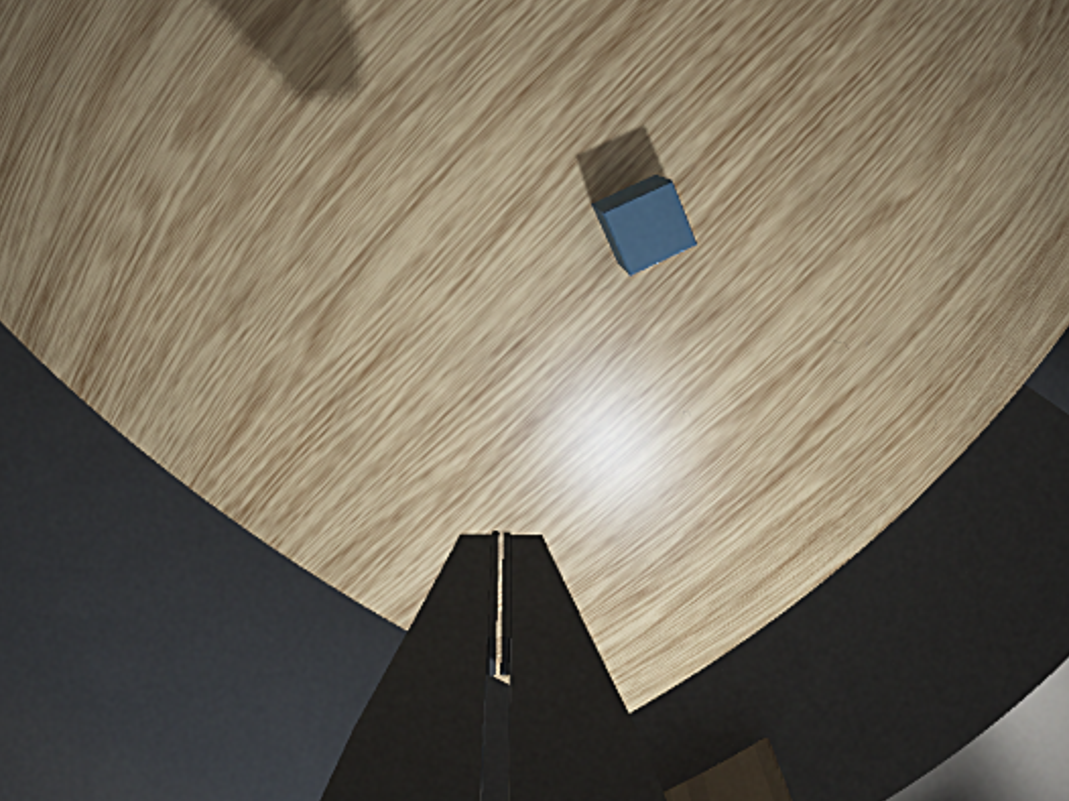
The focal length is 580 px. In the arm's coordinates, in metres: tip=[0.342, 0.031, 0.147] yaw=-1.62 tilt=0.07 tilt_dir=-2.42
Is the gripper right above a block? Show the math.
Block: pixel (645, 224)
Where the gripper would land: (491, 355)
Error right in the picture ≈ 0.054 m
Error up in the picture ≈ 0.060 m
Picture right, in the arm's axes = (cos(yaw), sin(yaw)) = (cos(-1.62), sin(-1.62)) = (-0.049, -0.999)
Picture up, in the arm's axes = (-sin(yaw), cos(yaw)) = (0.999, -0.049)
Move = error right × picture right + error up × picture up = 0.054 × (-0.049, -0.999) + 0.060 × (0.999, -0.049) = (0.057, -0.057) m
Goal = tip + move = (0.342, 0.031) + (0.057, -0.057) = (0.399, -0.026) m
Distance to move = √(0.057² + (-0.057)²) = 0.081 m
Lined up (within 0.02 m)? 0.081 ≥ 0.02, so no
